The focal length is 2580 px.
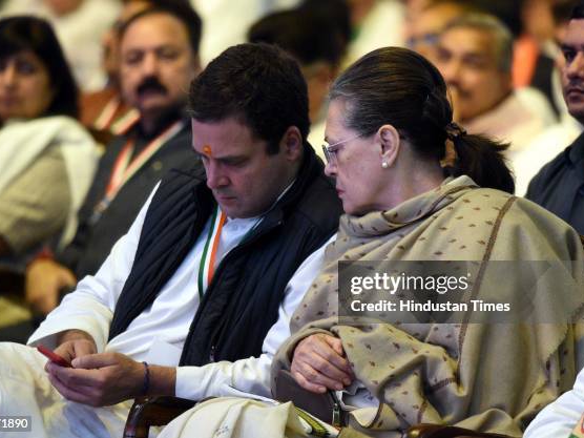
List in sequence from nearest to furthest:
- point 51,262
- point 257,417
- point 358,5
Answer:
point 257,417, point 51,262, point 358,5

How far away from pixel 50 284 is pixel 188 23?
1476 mm

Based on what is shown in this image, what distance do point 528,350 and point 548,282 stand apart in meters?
0.16

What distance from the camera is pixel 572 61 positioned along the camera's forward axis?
784 cm

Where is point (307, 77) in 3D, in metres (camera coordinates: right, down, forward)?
(0.06, -0.59, 10.75)

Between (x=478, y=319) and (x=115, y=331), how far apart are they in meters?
1.85

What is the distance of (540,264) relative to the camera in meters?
5.66

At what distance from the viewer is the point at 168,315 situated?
278 inches

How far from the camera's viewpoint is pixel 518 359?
556 cm

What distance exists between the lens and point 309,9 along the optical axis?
11.4 m

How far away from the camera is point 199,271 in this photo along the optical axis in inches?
278

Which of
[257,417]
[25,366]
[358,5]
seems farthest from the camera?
[358,5]

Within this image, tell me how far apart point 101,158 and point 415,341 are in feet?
17.2

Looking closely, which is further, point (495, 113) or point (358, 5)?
point (358, 5)

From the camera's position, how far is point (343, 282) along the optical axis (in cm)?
610

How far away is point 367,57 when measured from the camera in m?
6.31

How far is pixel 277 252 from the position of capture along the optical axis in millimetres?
6836

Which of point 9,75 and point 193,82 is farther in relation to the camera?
point 9,75

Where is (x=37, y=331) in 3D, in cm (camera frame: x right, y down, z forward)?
(-71, 31, 718)

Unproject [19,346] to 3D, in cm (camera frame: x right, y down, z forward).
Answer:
(-71, 33, 669)

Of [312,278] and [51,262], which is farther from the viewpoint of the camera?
[51,262]

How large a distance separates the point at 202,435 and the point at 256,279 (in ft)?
4.58

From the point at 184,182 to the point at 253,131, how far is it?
76 centimetres
